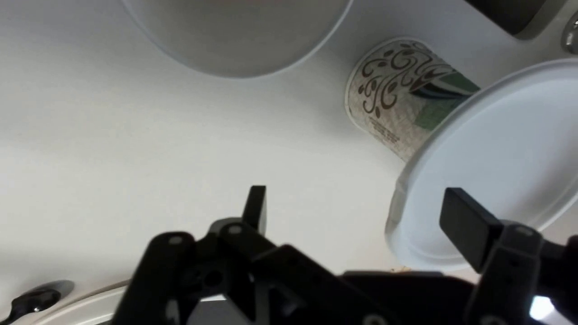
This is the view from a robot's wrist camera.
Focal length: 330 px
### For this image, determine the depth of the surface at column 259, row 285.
~0.094 meters

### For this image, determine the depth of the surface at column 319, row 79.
~0.276 meters

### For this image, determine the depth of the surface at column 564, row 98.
~0.186 meters

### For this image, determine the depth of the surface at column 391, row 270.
~0.497 meters

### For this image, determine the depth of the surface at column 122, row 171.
~0.274 meters

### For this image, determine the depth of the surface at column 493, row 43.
~0.305 meters

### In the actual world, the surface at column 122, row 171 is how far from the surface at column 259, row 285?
~0.224 meters

